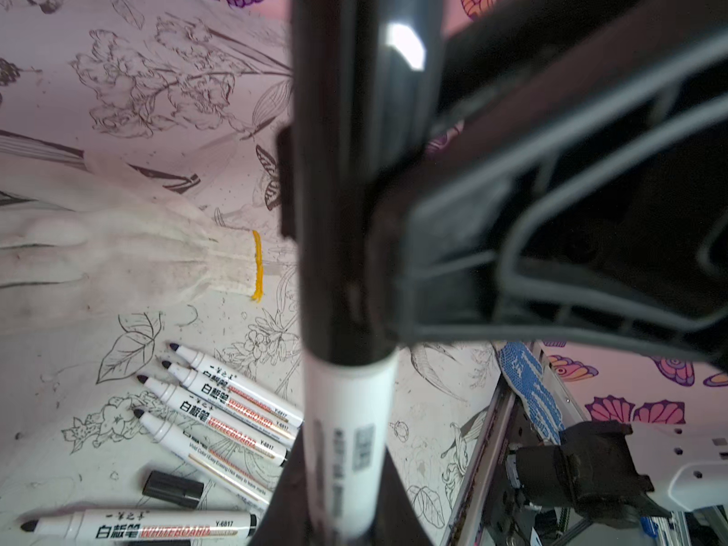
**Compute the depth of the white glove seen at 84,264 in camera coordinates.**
Approximately 0.203 m.

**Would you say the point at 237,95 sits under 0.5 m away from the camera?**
Yes.

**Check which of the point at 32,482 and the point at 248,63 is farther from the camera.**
The point at 248,63.

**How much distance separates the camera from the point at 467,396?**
Approximately 0.452 m.

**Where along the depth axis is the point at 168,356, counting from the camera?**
Approximately 0.224 m.

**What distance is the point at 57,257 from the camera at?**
Approximately 0.192 m.

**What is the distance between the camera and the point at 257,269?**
Approximately 0.292 m.

